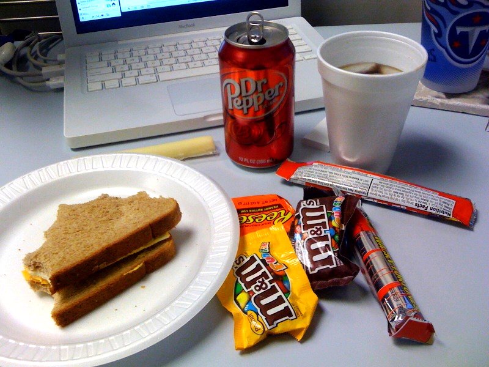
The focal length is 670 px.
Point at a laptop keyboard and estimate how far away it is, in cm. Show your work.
Pixel: (164, 60)
Opposite edges: (87, 71), (307, 44)
Apparent size = sqrt((307 - 87)^2 + (71 - 44)^2) = 222 px
Actual size: about 24.3 cm
Depth = focal length * actual size / apparent size = 670 * 24.3 / 222 = 73.3 cm
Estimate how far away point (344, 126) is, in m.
0.57
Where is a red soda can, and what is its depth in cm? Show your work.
Pixel: (258, 92)
Opposite edges: (255, 11), (259, 167)
Apparent size = sqrt((259 - 255)^2 + (167 - 11)^2) = 156 px
Actual size: about 12.8 cm
Depth = focal length * actual size / apparent size = 670 * 12.8 / 156 = 55.0 cm
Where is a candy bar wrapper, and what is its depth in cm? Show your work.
Pixel: (381, 189)
Opposite edges: (282, 165), (476, 213)
Apparent size = sqrt((476 - 282)^2 + (213 - 165)^2) = 200 px
Actual size: about 16.7 cm
Depth = focal length * actual size / apparent size = 670 * 16.7 / 200 = 55.9 cm
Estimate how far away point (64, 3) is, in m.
0.73
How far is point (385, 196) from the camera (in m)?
0.56
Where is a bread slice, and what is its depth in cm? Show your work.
Pixel: (96, 237)
Opposite edges: (24, 273), (175, 200)
Apparent size = sqrt((175 - 24)^2 + (273 - 200)^2) = 168 px
Actual size: about 13.1 cm
Depth = focal length * actual size / apparent size = 670 * 13.1 / 168 = 52.2 cm
